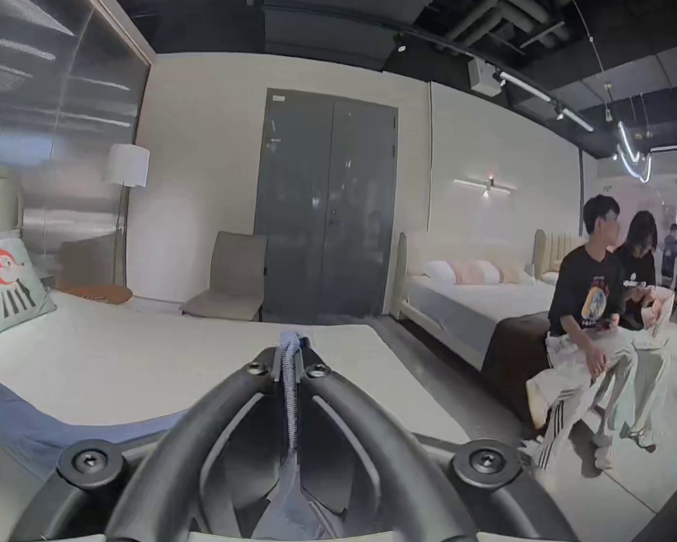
Query: I want to know how far the surface at <344, 292> is from the camera. (in m) No need to be exact.
Result: 2.9 metres.
Query: i need the depth for the surface at <83, 169>
(in m) No need to be exact.
Result: 1.4 metres.
Query: Am I right that the surface at <471, 177> is closer to the camera than the surface at <505, 415>, or not? Write 1 for yes and 0 for no.
Result: 0
